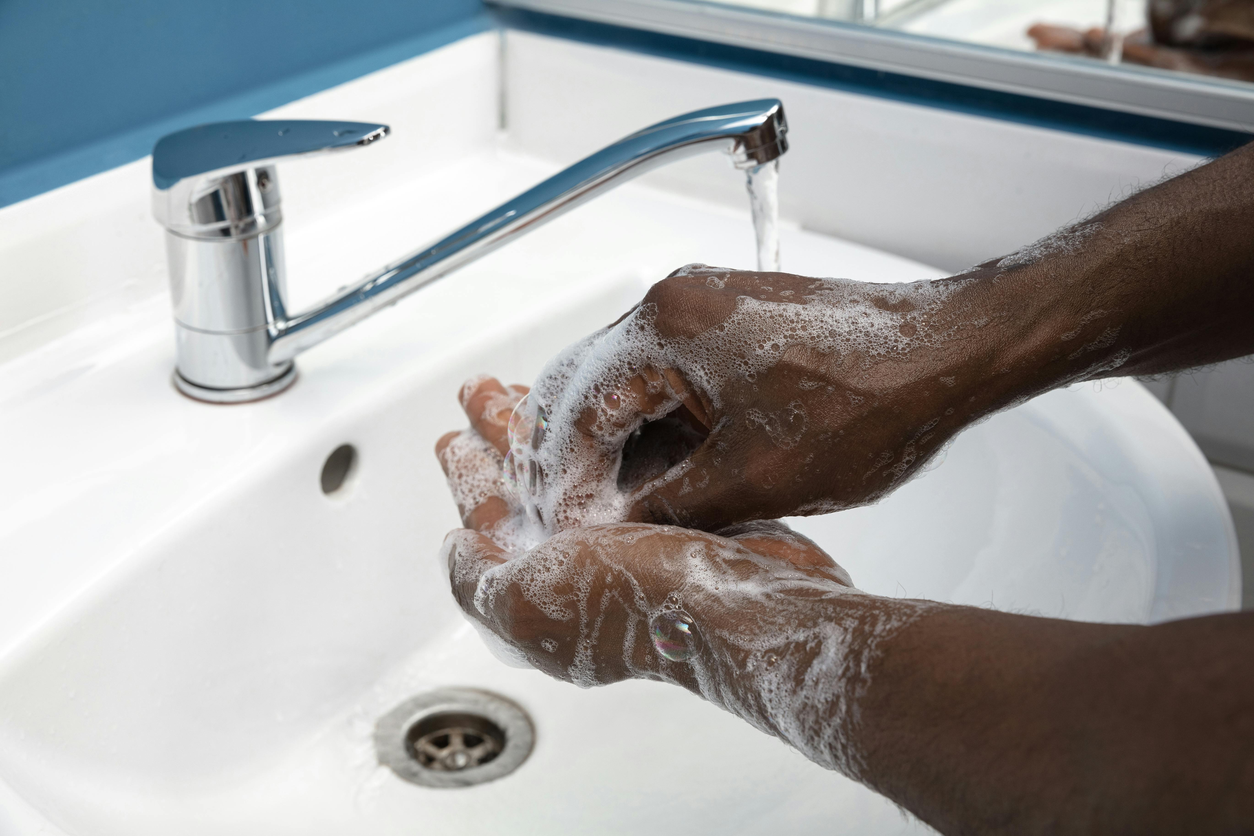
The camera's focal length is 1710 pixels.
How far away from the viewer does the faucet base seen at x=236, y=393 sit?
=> 27.9 inches
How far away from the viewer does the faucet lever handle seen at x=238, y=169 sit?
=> 25.5 inches
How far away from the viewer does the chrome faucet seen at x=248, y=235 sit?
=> 26.5 inches
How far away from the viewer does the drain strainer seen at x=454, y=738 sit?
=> 29.2 inches
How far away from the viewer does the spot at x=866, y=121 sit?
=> 32.9 inches
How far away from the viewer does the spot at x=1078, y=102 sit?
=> 30.9 inches
